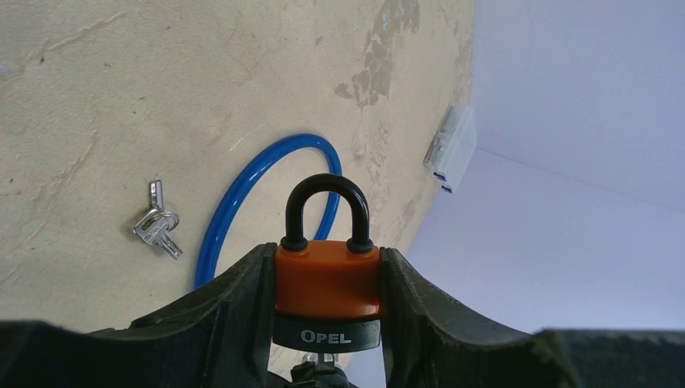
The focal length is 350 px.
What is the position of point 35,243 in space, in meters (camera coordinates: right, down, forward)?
(-0.148, 0.023, 0.163)

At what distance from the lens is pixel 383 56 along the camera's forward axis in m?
0.377

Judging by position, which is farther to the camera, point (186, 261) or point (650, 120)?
point (650, 120)

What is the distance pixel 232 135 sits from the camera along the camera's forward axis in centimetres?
23.9

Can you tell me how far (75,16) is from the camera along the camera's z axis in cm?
14.4

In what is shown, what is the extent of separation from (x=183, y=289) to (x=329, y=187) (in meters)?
0.187

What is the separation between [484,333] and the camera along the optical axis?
6.2 cm

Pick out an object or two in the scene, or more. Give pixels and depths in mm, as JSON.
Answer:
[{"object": "padlock", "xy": [327, 279], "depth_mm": 132}]

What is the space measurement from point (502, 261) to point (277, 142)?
2.285ft

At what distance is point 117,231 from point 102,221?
11mm

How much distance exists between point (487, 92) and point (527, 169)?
0.262m

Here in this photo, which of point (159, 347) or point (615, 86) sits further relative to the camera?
point (615, 86)

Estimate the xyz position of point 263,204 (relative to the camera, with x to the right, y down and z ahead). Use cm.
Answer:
(-7.1, 0.8, 29.9)

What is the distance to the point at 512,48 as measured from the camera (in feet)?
1.980

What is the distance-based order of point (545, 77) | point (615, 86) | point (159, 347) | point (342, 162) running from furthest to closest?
point (545, 77) > point (615, 86) > point (342, 162) > point (159, 347)

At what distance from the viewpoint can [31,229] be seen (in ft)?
0.523

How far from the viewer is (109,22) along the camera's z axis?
154 millimetres

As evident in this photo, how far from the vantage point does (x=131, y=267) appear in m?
0.212
